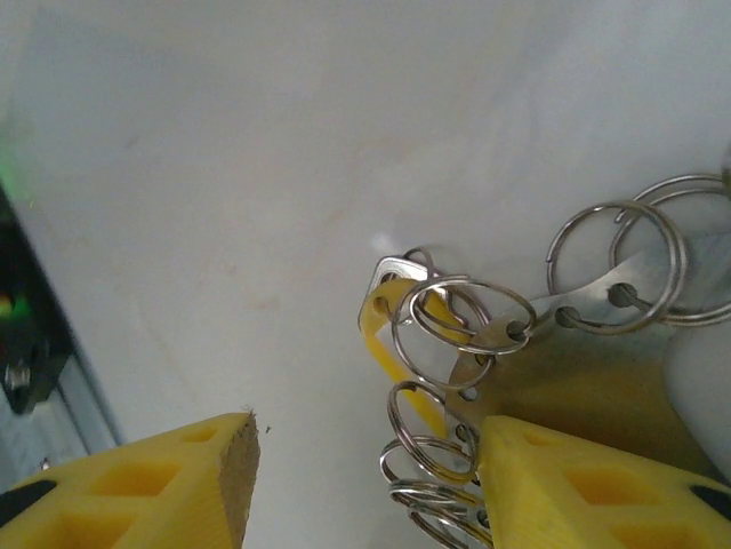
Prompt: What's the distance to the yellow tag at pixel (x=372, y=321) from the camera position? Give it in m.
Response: 0.109

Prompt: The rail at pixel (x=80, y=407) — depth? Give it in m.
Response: 0.213

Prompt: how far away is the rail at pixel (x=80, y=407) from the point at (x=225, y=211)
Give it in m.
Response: 0.145

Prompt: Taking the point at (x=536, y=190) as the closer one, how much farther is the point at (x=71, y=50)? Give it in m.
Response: 0.094

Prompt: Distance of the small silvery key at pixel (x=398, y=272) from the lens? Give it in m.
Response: 0.104

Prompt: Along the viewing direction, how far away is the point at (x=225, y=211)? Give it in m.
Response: 0.139

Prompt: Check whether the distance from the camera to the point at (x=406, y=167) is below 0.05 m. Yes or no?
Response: No.

